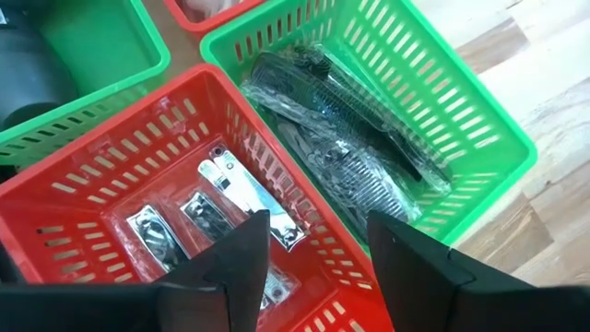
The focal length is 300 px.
Horizontal side of the red basket at pixel [60, 197] where the fingertips appear: right
Relative to the gripper, the green basket at pixel [383, 41] is on the right.
The answer for where the green basket at pixel [383, 41] is vertically in the image relative to the red basket at pixel [60, 197] is up.
